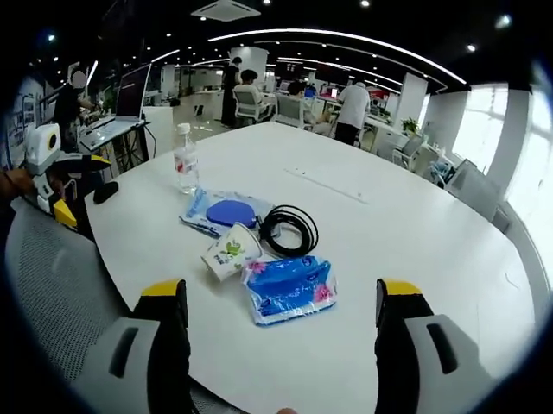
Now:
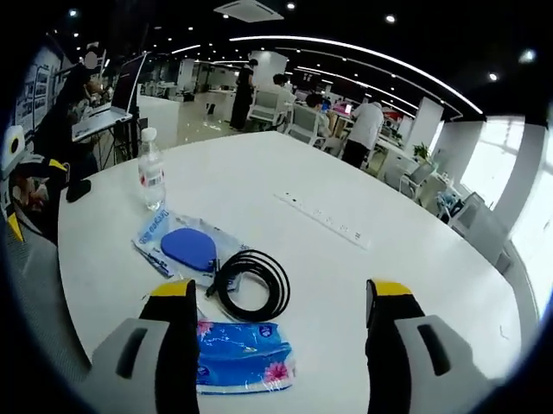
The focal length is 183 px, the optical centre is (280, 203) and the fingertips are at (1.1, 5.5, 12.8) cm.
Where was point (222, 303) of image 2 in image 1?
[270, 246]
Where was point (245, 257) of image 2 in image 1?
[279, 212]
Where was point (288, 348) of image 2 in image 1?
[327, 264]
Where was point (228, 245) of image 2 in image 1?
[262, 207]
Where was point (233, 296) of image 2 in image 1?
[277, 240]
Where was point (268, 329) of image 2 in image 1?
[308, 261]
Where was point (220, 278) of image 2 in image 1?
[264, 229]
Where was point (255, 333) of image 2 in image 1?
[299, 264]
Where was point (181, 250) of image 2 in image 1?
[225, 216]
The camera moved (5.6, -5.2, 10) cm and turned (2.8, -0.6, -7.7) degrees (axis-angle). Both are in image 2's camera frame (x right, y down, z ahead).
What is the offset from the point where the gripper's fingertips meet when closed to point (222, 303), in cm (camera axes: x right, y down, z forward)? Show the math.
In image 1: (270, 246)
Lens distortion: too large to triangulate
Depth by eye ≈ 22.2 cm
Right of the camera ≈ -8.2 cm
Down from the camera ≈ 14.2 cm
From the fingertips = (right, down, depth) - fingertips = (-8.2, 14.2, 22.2) - (1.1, 5.5, 12.8) = (-9.3, 8.7, 9.4) cm
Between the fingers? no
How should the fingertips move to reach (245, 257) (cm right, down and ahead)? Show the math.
In image 1: (279, 212)
Lens distortion: too large to triangulate
Depth by eye ≈ 28.6 cm
Right of the camera ≈ -5.6 cm
Down from the camera ≈ 8.9 cm
From the fingertips = (right, down, depth) - fingertips = (-5.6, 8.9, 28.6) - (1.1, 5.5, 12.8) = (-6.7, 3.4, 15.8) cm
Between the fingers? no
